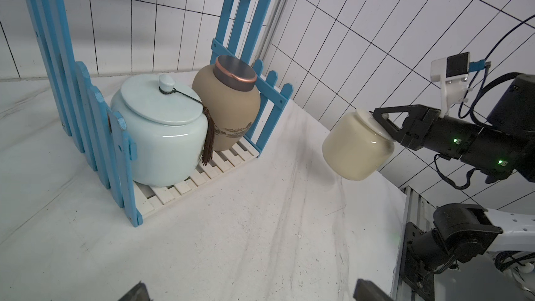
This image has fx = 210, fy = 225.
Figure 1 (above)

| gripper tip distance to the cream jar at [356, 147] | 39.1 cm |
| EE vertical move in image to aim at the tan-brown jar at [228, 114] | up |
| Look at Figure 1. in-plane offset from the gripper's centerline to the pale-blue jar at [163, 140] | left by 10.0 cm, up by 0.9 cm |
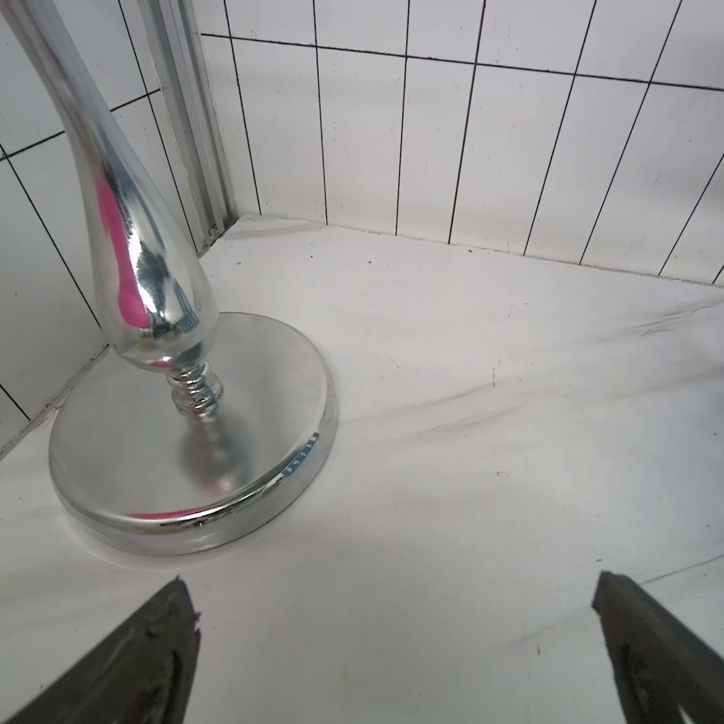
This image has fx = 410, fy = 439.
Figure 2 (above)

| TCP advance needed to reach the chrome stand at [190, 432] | 10.9 cm |
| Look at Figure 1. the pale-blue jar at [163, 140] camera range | 24.6 cm |
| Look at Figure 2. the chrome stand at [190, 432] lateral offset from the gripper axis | left by 10.1 cm |
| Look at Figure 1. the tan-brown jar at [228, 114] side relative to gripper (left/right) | left |
